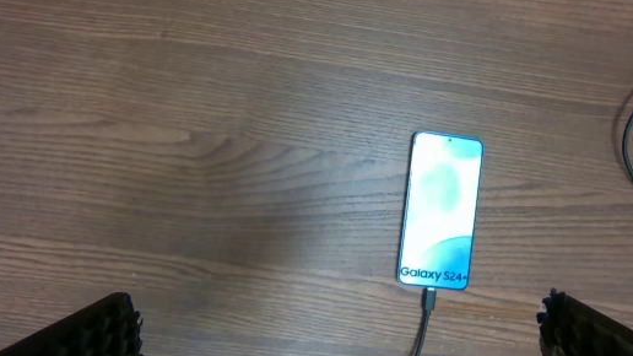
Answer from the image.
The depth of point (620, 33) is 43.3cm.
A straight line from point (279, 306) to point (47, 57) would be 33.1cm long.
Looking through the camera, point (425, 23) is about 41.8cm away.
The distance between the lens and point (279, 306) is 40.1cm.
